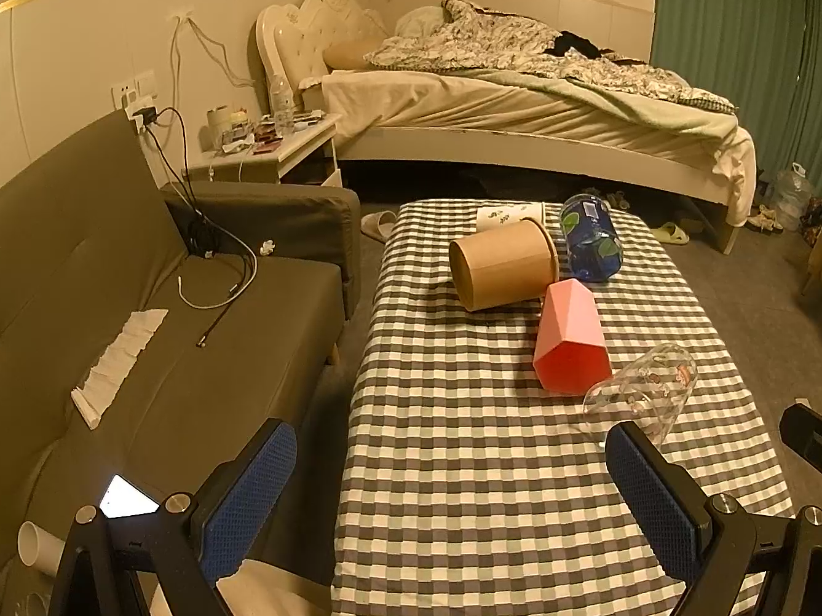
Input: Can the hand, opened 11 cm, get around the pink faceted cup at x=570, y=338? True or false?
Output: True
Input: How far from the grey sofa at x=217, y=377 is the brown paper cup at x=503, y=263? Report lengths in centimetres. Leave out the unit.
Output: 51.6
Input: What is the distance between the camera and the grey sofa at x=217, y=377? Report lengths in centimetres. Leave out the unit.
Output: 55.5
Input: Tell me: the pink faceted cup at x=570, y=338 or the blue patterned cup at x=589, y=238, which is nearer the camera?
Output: pink faceted cup
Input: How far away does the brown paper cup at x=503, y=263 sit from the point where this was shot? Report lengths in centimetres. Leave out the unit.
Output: 34.1
